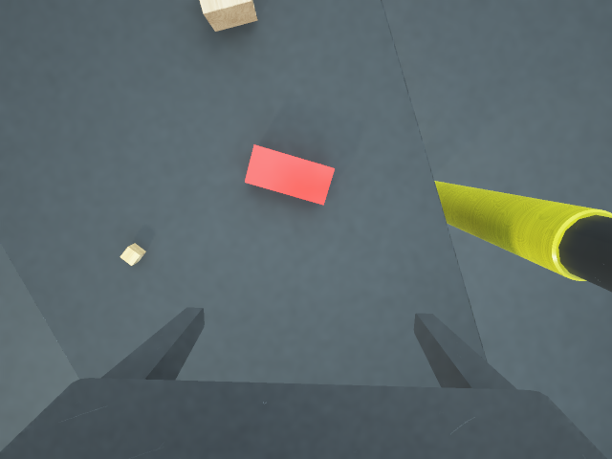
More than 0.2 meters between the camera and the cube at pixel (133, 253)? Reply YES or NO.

YES

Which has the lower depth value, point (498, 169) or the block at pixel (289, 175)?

The block at pixel (289, 175)

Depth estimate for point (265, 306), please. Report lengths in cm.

44.3 centimeters

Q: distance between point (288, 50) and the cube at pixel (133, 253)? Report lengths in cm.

29.6 centimeters

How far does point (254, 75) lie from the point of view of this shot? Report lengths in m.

0.385 meters

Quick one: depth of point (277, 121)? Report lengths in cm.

39.6 centimeters

